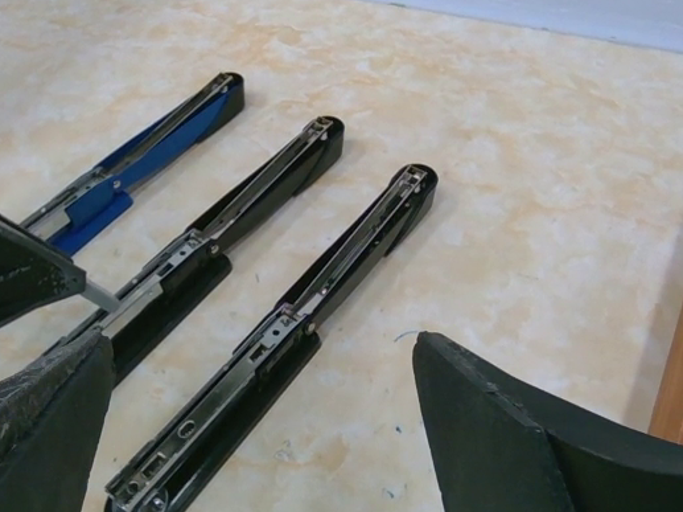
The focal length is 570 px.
How much farther forward along the tool axis is the blue stapler at (93,201) than the fingertips (centimeters)? 21.9 cm
Tell me whether the blue stapler at (93,201) sits left of the fingers. yes
